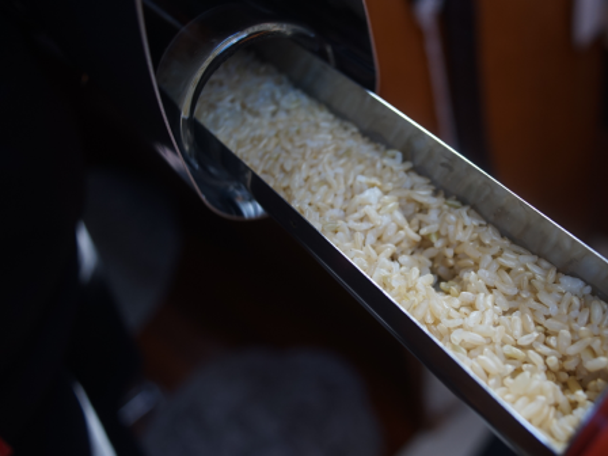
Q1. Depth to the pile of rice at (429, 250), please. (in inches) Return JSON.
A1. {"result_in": 9.4}

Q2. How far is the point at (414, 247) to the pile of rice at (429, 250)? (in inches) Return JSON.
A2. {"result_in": 0.3}

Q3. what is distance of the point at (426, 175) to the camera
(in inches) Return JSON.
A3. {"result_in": 9.7}

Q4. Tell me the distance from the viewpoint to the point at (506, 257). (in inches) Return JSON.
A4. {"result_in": 8.8}

